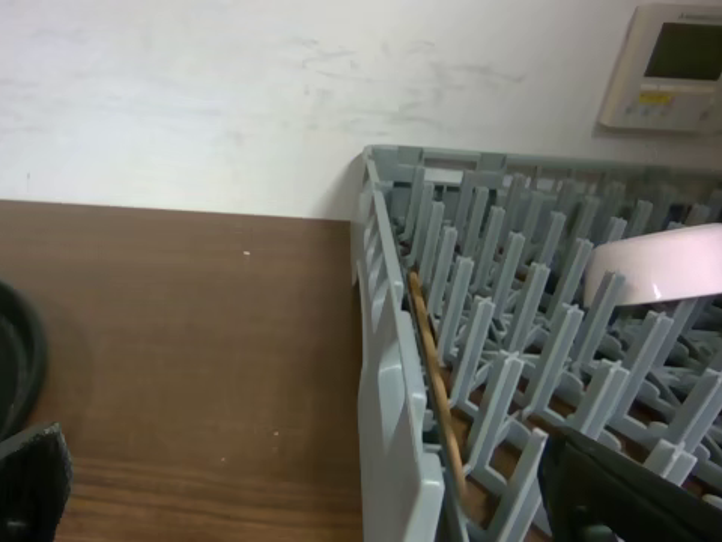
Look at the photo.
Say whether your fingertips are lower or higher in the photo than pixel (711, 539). higher
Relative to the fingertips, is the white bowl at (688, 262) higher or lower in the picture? higher
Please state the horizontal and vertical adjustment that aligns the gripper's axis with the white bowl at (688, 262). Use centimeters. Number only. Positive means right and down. 26.6, 6.2
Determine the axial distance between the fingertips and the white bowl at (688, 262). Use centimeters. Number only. 23.4
